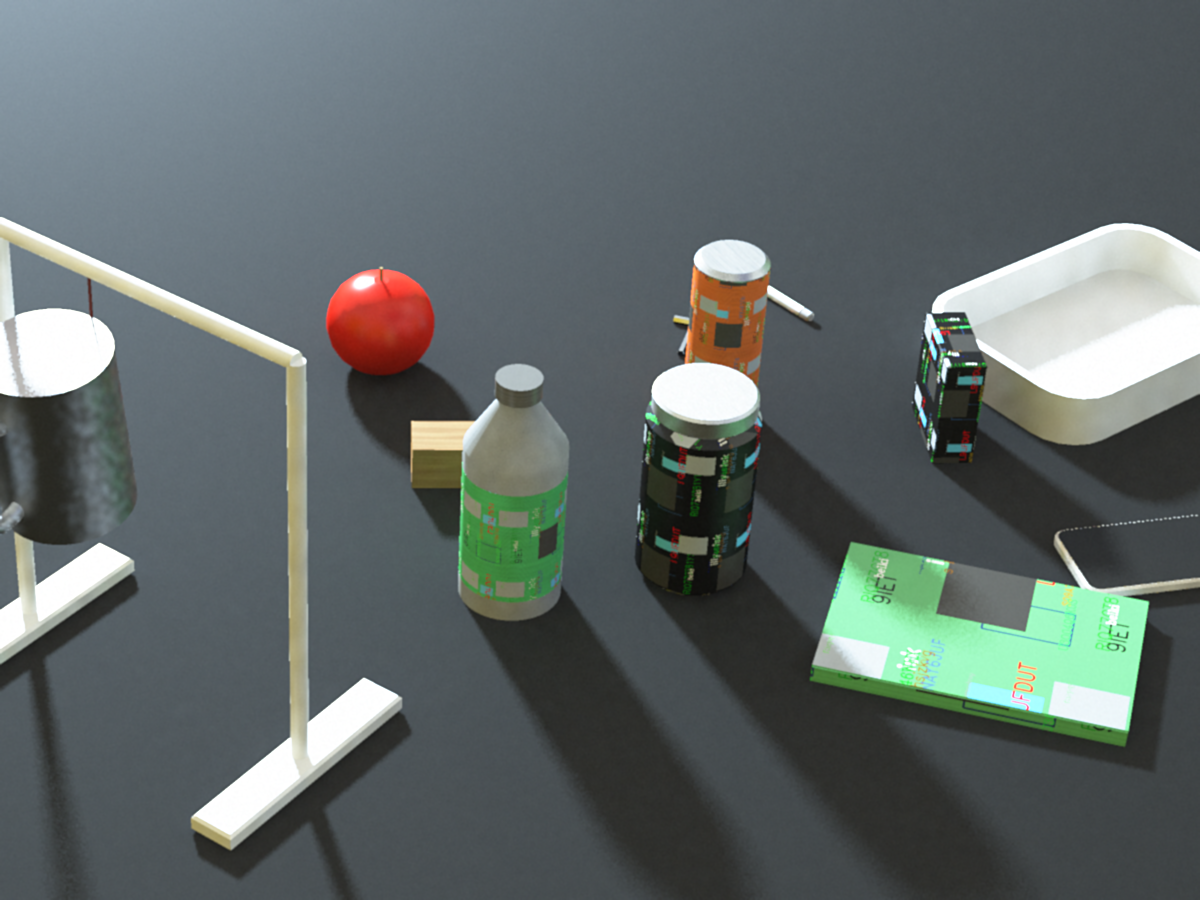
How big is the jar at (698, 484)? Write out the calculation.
Physical span ≈ 15.2 cm
Edges: (689, 594), (708, 364)
Span in the image = sqrt((708 - 689)^2 + (594 - 364)^2) = 231 px
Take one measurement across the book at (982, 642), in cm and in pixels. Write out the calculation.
Physical span ≈ 19.9 cm
Edges: (829, 611), (1136, 674)
Span in the image = sqrt((1136 - 829)^2 + (674 - 611)^2) = 313 px
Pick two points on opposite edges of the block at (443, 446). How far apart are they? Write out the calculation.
Physical span ≈ 4.6 cm
Edges: (443, 421), (443, 487)
Span in the image = 487 - 421 = 66 px
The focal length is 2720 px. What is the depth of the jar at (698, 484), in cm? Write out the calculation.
Distance = focal length * physical span / span in the image = 2720 * 15.2 / 231 = 179.0 cm
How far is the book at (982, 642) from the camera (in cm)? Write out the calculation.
Distance = focal length * physical span / span in the image = 2720 * 19.9 / 313 = 172.9 cm
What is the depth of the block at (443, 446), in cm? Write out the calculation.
Distance = focal length * physical span / span in the image = 2720 * 4.6 / 66 = 189.6 cm
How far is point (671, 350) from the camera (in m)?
2.031
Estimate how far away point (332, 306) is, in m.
1.957
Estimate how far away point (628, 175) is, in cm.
224.5
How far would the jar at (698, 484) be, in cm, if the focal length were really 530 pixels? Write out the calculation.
Distance = focal length * physical span / span in the image = 530 * 15.2 / 231 = 34.9 cm
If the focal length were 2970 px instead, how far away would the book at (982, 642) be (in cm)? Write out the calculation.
Distance = focal length * physical span / span in the image = 2970 * 19.9 / 313 = 188.8 cm
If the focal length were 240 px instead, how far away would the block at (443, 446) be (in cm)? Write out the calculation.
Distance = focal length * physical span / span in the image = 240 * 4.6 / 66 = 16.7 cm
